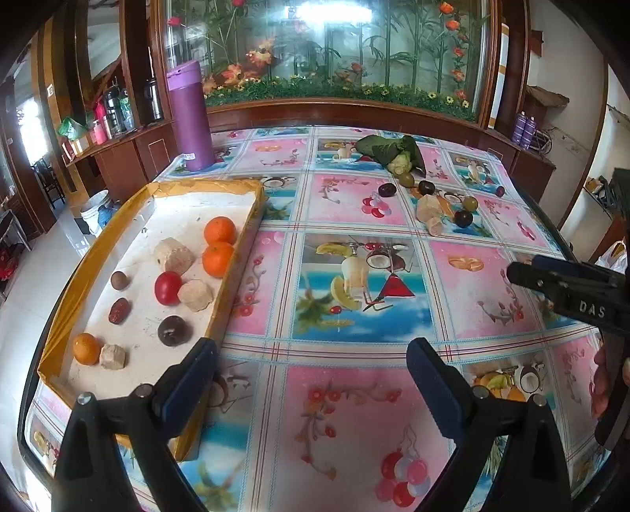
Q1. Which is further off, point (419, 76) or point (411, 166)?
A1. point (419, 76)

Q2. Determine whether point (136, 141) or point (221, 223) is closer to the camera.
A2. point (221, 223)

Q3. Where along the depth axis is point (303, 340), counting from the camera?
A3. 0.187 m

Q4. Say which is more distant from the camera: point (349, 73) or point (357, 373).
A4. point (349, 73)

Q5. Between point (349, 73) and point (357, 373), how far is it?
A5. 1.320 m

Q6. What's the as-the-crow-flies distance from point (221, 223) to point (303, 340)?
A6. 0.143 m

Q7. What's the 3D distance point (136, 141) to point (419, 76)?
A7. 1.591 m

